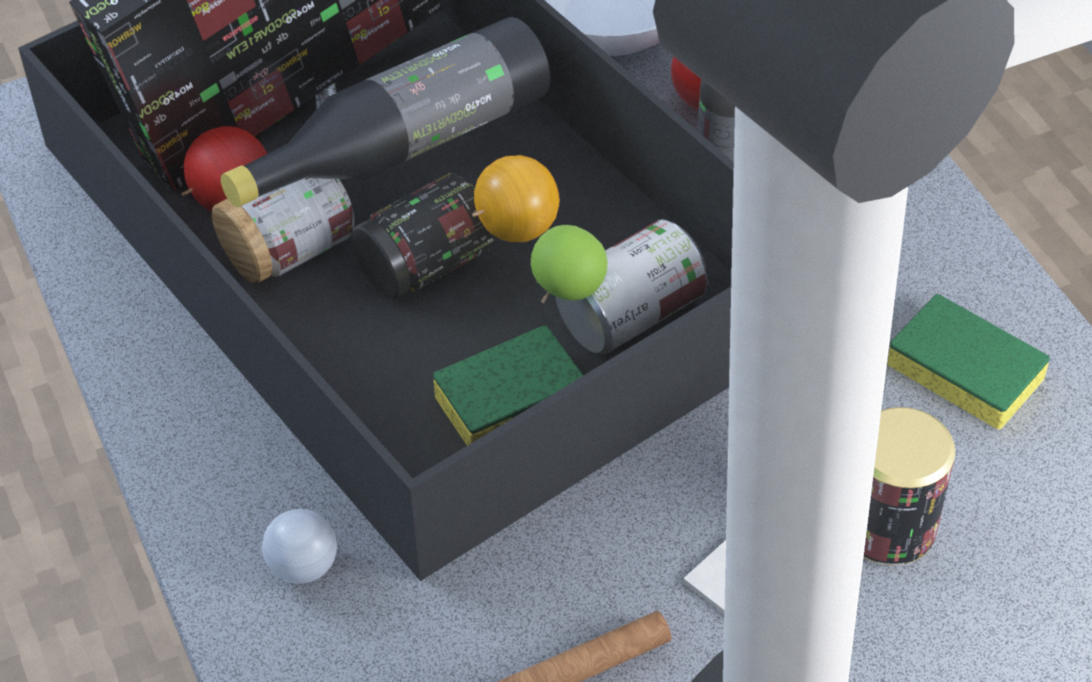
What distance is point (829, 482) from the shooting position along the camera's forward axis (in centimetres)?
104.0

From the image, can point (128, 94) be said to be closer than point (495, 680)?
No

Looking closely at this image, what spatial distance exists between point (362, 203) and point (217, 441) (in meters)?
0.28

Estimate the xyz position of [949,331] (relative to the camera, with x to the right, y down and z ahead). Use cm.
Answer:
(33.2, -0.8, 168.2)

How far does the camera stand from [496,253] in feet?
5.84

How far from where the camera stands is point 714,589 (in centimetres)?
155.1

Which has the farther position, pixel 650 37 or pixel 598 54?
pixel 650 37

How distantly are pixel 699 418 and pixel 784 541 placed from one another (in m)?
0.58

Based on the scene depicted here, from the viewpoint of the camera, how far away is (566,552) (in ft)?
5.19

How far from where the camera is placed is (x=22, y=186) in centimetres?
184.3

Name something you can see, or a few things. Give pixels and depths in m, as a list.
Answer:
- sponge [967,361]: 1.661 m
- jar [421,236]: 1.701 m

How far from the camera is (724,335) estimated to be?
5.327 ft

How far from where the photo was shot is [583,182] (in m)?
1.83

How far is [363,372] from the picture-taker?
1696 mm

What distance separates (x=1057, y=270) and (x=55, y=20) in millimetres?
1681

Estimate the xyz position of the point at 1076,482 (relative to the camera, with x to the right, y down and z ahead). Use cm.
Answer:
(42.0, 11.2, 161.8)

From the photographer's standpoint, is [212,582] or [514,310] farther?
[514,310]

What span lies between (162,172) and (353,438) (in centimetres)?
41.1
